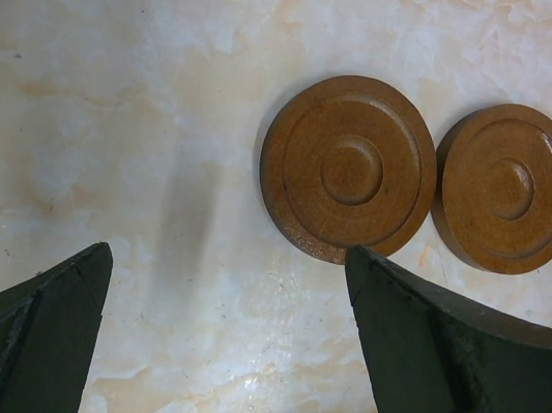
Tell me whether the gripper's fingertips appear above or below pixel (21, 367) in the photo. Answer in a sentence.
In the photo, the gripper's fingertips are above pixel (21, 367).

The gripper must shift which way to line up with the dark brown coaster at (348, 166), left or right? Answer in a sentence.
To center on the dark brown coaster at (348, 166), the arm must translate right.

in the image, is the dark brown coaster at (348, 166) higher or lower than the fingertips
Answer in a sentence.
The dark brown coaster at (348, 166) is higher in the image.

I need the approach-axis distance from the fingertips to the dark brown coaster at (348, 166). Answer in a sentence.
In the gripper's forward direction, the gap from the tips to the dark brown coaster at (348, 166) measures 3.4 in.

